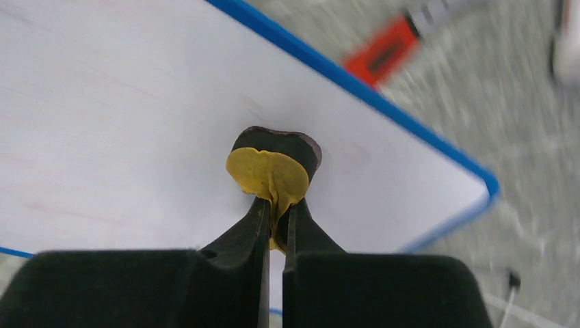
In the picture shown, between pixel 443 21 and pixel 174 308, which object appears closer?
pixel 174 308

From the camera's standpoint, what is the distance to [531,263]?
0.356 metres

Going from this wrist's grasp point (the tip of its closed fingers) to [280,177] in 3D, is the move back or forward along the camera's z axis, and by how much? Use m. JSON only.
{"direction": "back", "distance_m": 0.036}

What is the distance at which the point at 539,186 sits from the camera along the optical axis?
339mm

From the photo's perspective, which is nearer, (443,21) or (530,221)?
(443,21)

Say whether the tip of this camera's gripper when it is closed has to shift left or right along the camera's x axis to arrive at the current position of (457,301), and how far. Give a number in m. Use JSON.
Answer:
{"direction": "right", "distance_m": 0.023}

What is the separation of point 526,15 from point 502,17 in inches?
1.23

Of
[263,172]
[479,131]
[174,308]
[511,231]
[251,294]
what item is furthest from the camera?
[511,231]

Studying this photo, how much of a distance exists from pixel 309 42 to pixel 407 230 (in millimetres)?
162

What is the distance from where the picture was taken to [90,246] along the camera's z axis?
19.9cm

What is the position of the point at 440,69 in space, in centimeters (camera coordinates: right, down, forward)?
(13.6, -8.8, 27.7)

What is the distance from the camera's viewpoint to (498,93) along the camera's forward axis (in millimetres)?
300

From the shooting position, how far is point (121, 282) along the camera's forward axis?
0.107 feet

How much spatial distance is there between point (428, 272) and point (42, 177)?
202 millimetres

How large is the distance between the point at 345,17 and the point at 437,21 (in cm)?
8.4

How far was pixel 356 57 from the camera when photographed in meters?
0.239

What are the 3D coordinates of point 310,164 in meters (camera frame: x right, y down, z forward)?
(0.006, 0.001, 0.116)

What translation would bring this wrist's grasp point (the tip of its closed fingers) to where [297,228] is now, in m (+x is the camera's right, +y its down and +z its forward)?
(0.006, 0.003, -0.052)

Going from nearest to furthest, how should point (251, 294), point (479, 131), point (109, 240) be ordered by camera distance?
point (251, 294) < point (109, 240) < point (479, 131)

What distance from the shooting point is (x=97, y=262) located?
0.034 m

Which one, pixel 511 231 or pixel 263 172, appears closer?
pixel 263 172

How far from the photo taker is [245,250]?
7.8 centimetres

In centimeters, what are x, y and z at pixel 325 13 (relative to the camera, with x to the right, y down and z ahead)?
(2.5, -12.2, 24.0)

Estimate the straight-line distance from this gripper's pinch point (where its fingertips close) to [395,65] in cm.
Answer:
16.7

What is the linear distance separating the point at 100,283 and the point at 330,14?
254 mm

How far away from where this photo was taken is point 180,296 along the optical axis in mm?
32

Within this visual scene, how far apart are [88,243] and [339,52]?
0.771 ft
